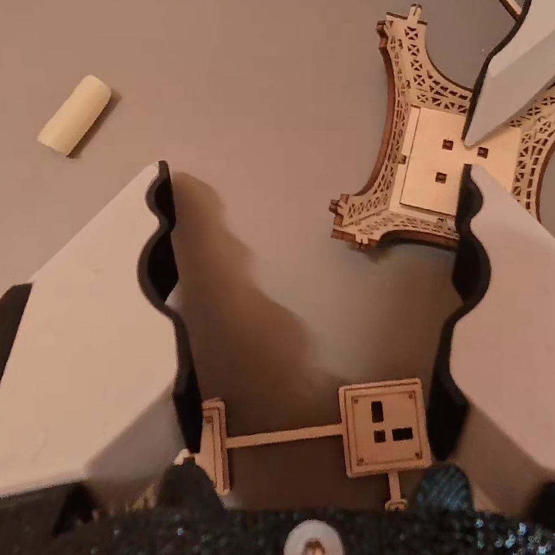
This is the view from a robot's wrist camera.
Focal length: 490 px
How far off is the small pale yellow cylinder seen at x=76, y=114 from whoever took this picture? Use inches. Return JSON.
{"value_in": 6.0}
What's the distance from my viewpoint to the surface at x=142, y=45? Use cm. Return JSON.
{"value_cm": 16.1}
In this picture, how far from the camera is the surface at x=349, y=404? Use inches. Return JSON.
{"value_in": 5.8}
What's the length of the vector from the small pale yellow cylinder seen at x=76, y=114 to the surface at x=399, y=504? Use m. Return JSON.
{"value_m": 0.149}
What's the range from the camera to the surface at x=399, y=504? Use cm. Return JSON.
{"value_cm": 14.8}
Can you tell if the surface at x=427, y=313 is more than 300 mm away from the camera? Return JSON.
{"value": false}
